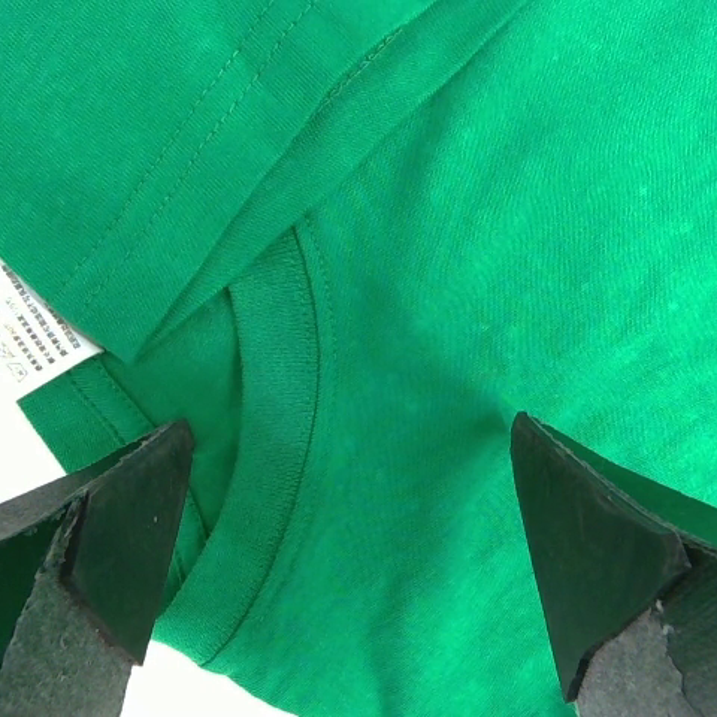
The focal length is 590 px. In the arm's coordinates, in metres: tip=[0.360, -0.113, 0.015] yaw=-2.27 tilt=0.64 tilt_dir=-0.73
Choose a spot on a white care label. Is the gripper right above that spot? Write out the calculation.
White care label: pixel (3, 336)
Spot straight below the gripper: (348, 434)
Offset right in the picture ≈ -0.083 m
Offset up in the picture ≈ 0.026 m
Picture right, in the arm's axes = (cos(yaw), sin(yaw)) = (cos(-2.27), sin(-2.27)) = (-0.644, -0.765)
Picture up, in the arm's axes = (-sin(yaw), cos(yaw)) = (0.765, -0.644)
Move = offset right × picture right + offset up × picture up = -0.083 × (-0.644, -0.765) + 0.026 × (0.765, -0.644) = (0.073, 0.047) m
New position = tip + move = (0.360, -0.113) + (0.073, 0.047) = (0.433, -0.066) m
Distance to move = √(0.073² + 0.047²) = 0.087 m
Lined up (within 0.02 m)? 0.087 ≥ 0.02, so no
